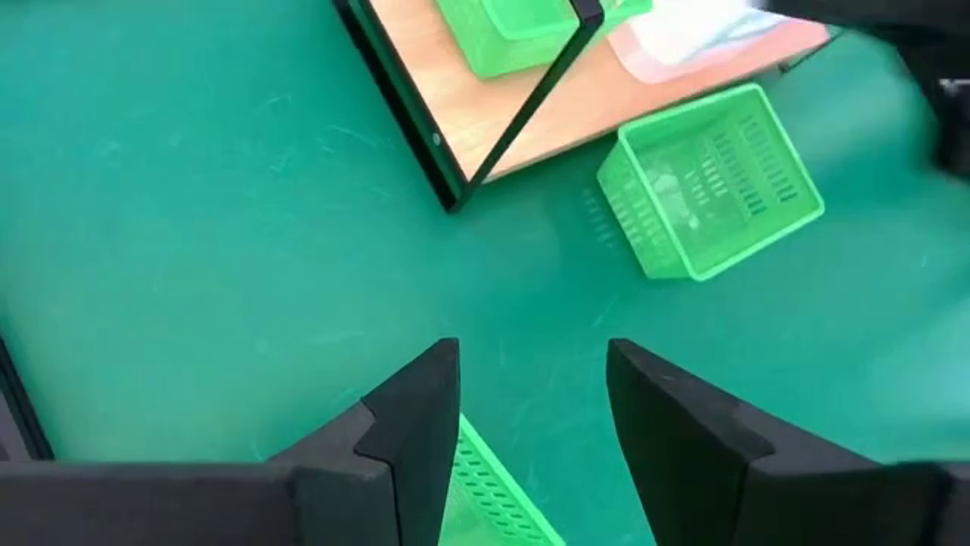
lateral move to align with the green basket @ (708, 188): 17 cm right.
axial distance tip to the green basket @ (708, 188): 31 cm.
